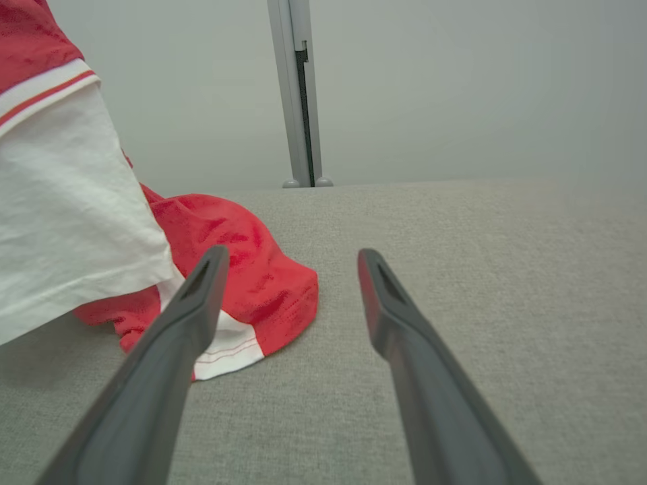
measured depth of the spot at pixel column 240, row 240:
25.5 centimetres
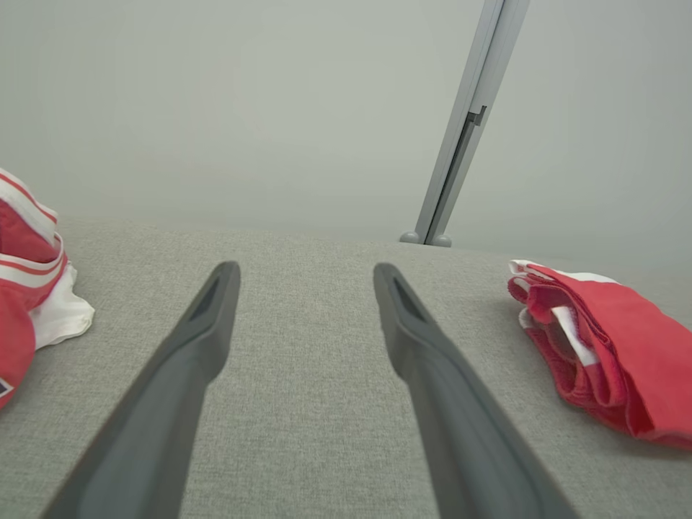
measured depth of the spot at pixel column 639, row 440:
24.2 centimetres
